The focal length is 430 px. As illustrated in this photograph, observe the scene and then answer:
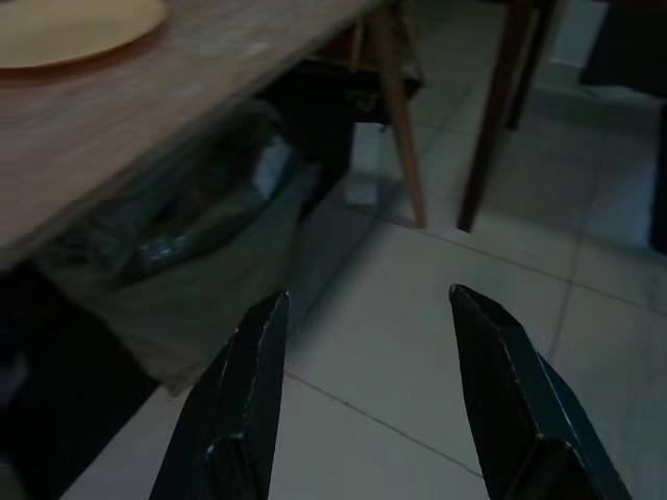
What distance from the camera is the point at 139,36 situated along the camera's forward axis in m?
0.459

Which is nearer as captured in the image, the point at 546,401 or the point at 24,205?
the point at 546,401

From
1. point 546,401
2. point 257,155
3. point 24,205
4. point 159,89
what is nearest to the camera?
point 546,401

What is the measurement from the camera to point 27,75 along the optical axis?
42.1 centimetres

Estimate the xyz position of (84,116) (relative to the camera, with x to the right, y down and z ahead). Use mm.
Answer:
(-220, -116, 370)

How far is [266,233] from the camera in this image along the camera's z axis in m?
0.793

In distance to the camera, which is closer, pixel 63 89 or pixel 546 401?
pixel 546 401

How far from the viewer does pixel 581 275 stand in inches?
41.44

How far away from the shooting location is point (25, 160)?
32.7cm

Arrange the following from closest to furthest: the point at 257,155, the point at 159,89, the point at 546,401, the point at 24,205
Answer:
1. the point at 546,401
2. the point at 24,205
3. the point at 159,89
4. the point at 257,155

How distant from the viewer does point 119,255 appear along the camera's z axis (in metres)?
0.677

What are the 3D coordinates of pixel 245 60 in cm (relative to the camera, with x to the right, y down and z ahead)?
(-9.3, -19.4, 43.8)

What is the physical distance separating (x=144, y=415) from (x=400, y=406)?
1.703 feet

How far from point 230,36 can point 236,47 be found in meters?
0.029

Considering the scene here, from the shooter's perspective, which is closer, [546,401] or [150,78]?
[546,401]

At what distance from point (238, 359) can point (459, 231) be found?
1160 millimetres

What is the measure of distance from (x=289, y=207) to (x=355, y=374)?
375 mm

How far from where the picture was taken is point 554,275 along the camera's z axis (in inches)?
41.61

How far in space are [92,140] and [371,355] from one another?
0.717 m

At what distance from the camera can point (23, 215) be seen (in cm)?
28.6

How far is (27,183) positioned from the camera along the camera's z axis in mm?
308

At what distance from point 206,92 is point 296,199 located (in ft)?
1.527

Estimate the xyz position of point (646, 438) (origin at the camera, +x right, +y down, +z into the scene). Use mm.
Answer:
(575, 350, 779)
